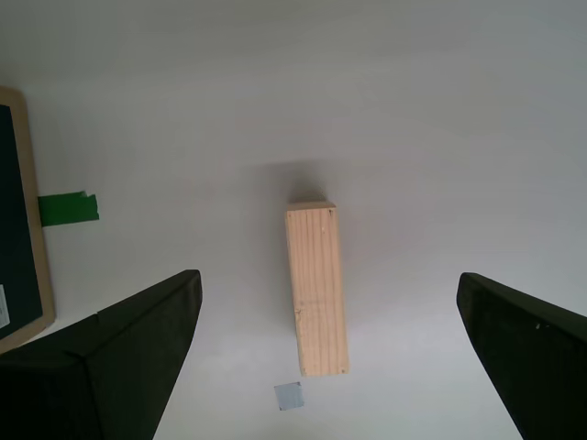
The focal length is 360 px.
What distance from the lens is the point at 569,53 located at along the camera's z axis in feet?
0.973

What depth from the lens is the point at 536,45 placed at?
0.967 feet

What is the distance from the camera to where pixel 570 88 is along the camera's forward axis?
30.0 cm

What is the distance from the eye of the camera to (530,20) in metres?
0.292

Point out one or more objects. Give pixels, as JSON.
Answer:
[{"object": "wooden block", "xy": [317, 285]}]
